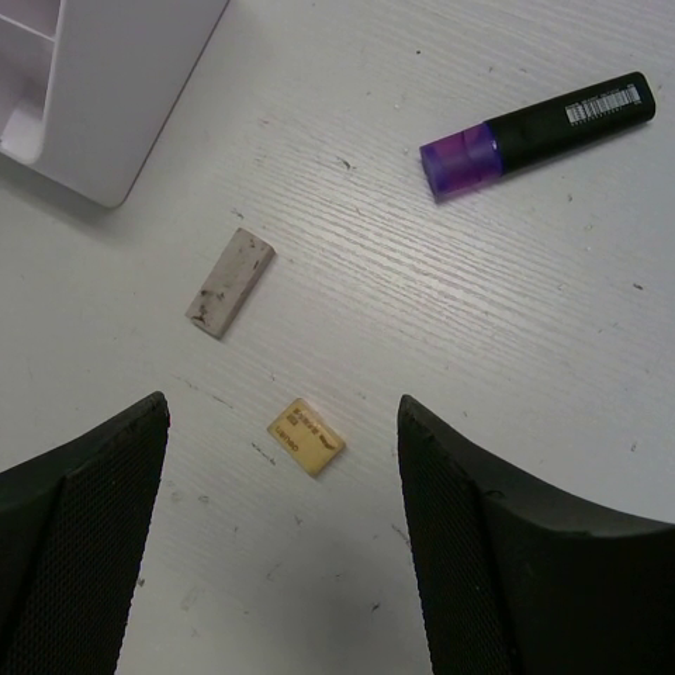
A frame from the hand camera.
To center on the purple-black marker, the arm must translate right.
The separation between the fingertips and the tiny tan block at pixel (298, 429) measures 0.12 m.
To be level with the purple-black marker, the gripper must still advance 0.15 m.
